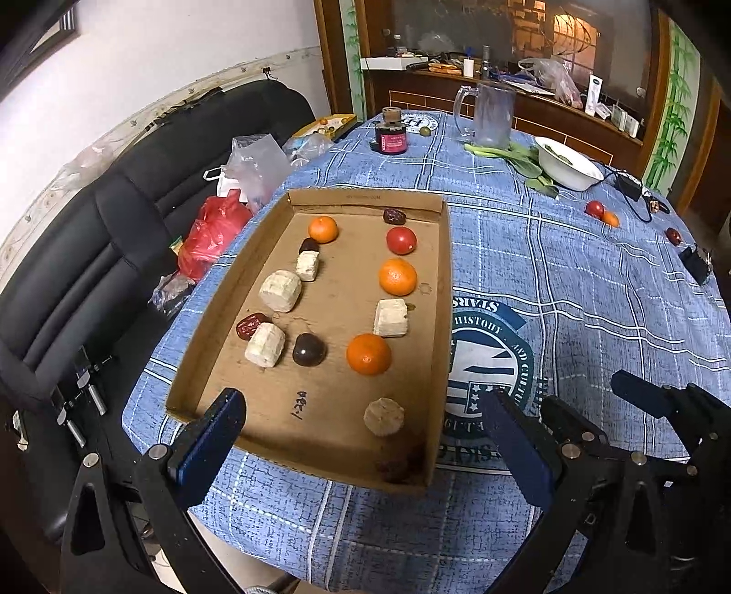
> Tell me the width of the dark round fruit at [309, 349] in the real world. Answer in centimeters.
I'd put it at 2.9 centimetres.
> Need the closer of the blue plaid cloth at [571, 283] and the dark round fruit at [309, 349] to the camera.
Looks like the dark round fruit.
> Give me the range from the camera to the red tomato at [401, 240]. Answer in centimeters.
Maybe 28.3 centimetres.
